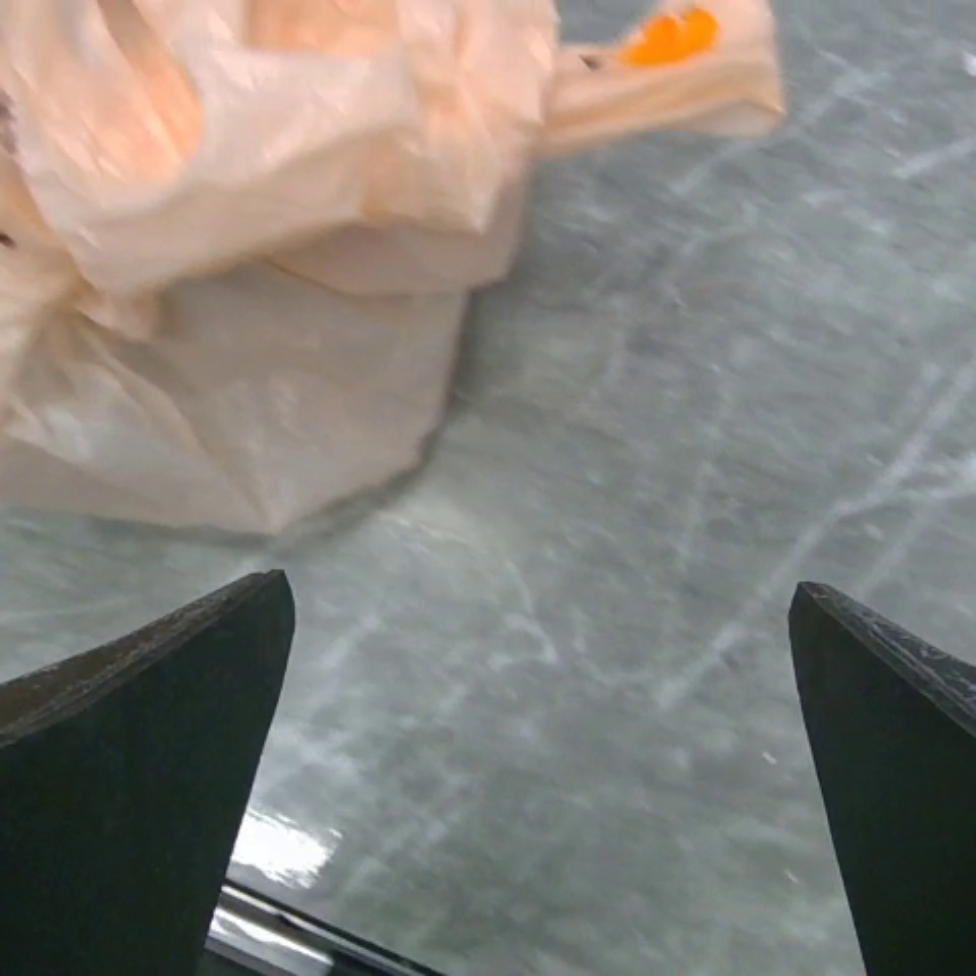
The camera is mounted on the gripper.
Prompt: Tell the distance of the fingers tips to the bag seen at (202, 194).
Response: About 9.3 cm

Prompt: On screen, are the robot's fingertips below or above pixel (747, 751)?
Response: Above

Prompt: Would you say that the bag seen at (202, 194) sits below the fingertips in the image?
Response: No

